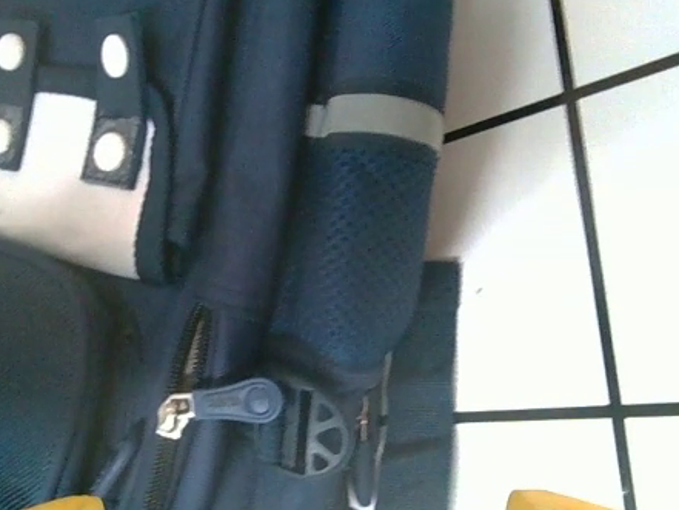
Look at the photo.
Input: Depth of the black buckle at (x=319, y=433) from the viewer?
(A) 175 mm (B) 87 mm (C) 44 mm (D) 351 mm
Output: A
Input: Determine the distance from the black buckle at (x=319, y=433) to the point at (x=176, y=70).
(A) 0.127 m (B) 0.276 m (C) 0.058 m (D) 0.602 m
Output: A
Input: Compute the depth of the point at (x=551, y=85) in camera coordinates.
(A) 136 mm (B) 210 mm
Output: B
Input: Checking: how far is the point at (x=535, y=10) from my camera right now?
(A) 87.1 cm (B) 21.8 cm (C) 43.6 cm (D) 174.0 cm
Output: B
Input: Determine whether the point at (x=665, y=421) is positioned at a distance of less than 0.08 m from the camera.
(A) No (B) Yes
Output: A
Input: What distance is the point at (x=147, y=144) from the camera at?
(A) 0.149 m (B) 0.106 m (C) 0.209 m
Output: C
